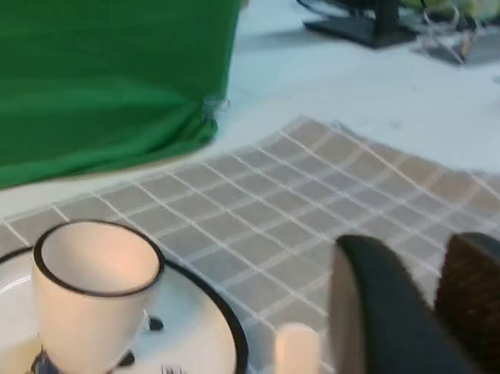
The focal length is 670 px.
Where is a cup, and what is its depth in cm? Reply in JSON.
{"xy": [96, 259], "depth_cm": 41.0}
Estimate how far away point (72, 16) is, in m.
0.591
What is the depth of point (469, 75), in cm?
124.4
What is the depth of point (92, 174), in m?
0.652
